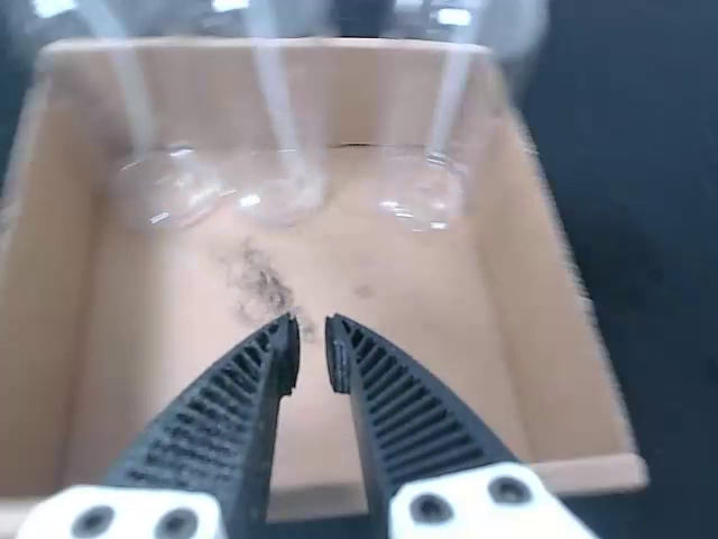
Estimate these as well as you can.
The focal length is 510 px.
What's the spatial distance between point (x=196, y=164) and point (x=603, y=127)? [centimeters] 18.0 centimeters.
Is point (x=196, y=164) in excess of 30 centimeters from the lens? No.
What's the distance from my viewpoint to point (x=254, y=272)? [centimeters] 18.5 centimeters.
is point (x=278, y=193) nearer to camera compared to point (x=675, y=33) Yes.
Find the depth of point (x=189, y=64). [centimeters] 17.4 centimeters.
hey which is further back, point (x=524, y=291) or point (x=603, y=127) Point (x=603, y=127).
